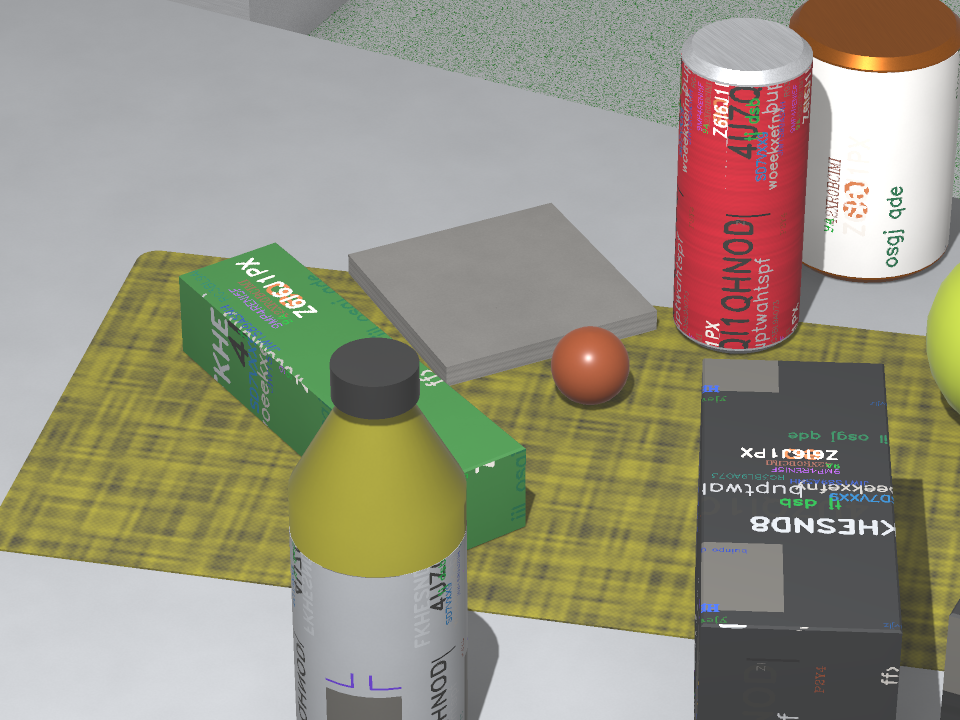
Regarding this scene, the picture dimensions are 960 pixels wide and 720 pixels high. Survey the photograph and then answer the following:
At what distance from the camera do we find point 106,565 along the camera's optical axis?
1.40 m

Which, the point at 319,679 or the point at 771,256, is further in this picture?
the point at 771,256

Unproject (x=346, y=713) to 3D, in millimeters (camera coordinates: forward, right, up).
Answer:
(1259, -46, -122)

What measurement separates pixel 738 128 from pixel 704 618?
0.30 metres

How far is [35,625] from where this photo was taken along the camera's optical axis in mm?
1364

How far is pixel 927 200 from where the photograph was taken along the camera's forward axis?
1.55 m

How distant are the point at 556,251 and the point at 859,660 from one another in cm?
39.1

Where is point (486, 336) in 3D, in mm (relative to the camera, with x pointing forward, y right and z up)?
(1510, 3, 10)

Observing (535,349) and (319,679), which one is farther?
(535,349)

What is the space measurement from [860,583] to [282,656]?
236mm

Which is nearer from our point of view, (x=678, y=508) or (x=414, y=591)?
(x=414, y=591)

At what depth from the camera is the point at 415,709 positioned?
1259mm

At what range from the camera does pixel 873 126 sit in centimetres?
151.7

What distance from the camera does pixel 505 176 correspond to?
5.381 feet

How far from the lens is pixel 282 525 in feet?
4.64

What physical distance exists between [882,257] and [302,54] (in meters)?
0.33

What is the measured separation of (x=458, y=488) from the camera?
4.045 ft
